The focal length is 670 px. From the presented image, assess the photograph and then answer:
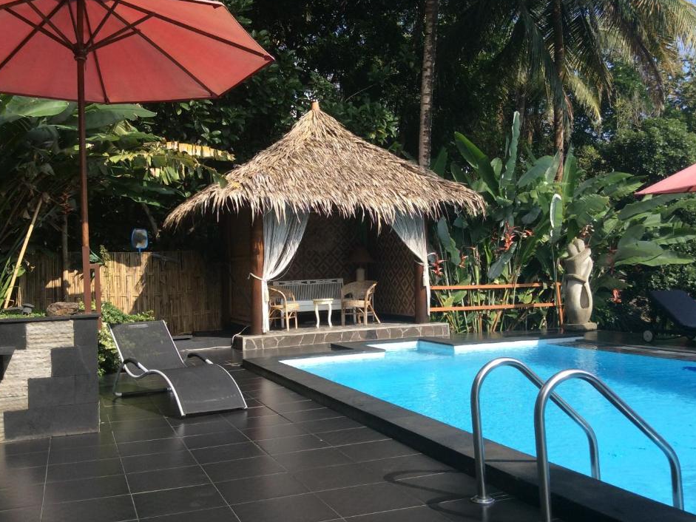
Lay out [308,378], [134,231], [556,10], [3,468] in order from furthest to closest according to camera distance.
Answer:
[556,10] > [134,231] > [308,378] > [3,468]

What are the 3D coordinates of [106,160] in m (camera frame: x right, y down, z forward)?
(-3.14, -1.31, 8.64)

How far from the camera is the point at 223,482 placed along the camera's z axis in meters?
3.73

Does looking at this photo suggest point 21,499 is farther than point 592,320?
No

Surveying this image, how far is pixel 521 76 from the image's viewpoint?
1619 cm

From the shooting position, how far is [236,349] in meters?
9.48

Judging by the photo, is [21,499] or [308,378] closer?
[21,499]

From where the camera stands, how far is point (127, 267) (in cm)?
1055

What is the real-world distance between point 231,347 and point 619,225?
266 inches

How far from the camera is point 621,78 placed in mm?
19393

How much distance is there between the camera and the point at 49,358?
4717 mm

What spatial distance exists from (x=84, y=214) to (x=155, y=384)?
2539mm

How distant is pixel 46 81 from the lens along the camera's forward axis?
5.57 m

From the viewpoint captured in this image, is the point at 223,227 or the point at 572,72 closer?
the point at 223,227

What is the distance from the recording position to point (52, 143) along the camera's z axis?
7.76m

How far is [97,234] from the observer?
12061 mm

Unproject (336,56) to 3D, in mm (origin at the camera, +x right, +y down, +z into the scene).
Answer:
(-267, -4594, 15003)

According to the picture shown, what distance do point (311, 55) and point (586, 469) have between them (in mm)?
12050

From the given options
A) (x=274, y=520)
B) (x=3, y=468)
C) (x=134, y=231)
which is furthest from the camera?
(x=134, y=231)

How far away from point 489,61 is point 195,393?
13.5m

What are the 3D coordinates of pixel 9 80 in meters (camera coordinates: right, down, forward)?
(-2.74, -1.46, 5.36)

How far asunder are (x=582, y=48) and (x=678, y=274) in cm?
560

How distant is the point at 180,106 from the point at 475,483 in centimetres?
958
